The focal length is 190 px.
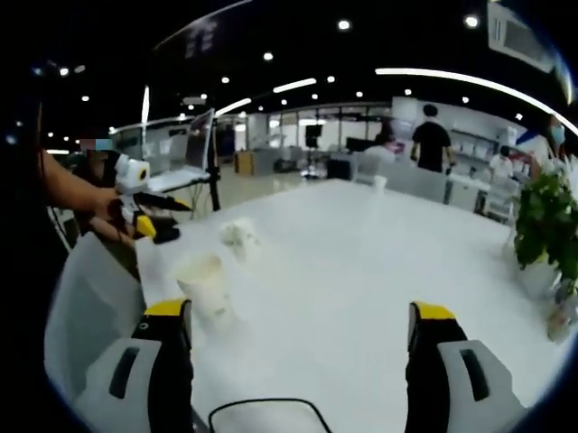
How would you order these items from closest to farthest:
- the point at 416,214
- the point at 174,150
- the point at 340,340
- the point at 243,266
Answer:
the point at 340,340, the point at 243,266, the point at 416,214, the point at 174,150

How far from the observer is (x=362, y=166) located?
7.520ft

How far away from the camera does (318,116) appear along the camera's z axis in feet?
18.468

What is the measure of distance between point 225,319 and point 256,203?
1.977 ft

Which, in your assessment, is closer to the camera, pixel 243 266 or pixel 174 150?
pixel 243 266

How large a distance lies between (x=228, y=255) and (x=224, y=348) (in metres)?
0.255

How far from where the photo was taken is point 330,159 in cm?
484.8

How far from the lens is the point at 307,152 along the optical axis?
567.6cm

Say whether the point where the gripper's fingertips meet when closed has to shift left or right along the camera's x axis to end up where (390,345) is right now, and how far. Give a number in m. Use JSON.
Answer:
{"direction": "right", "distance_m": 0.125}

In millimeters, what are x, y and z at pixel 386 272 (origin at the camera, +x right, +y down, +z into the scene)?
(195, 116, 376)

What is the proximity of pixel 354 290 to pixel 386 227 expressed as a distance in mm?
331

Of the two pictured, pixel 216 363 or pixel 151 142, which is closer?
pixel 216 363

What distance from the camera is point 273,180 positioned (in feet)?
16.107

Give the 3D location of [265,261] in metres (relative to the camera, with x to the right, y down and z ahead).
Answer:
(-0.074, 0.094, 0.424)

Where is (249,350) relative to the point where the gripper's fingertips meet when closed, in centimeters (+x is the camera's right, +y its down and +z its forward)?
(-7.8, 12.7, 8.9)

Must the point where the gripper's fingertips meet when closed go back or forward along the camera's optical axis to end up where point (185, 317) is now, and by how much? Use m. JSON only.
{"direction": "back", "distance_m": 0.045}

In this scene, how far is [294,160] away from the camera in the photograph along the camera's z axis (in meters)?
5.720

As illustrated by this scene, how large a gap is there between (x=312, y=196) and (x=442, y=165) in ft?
6.570

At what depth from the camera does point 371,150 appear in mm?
2252

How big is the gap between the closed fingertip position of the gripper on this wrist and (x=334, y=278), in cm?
25.7

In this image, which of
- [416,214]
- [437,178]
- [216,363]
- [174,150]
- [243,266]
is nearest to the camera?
[216,363]

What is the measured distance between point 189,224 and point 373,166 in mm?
2156

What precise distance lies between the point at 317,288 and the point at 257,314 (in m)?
0.122

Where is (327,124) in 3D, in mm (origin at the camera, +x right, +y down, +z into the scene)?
(956, -3098, 5608)

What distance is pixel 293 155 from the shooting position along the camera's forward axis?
569.4cm

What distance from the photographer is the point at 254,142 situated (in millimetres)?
5726
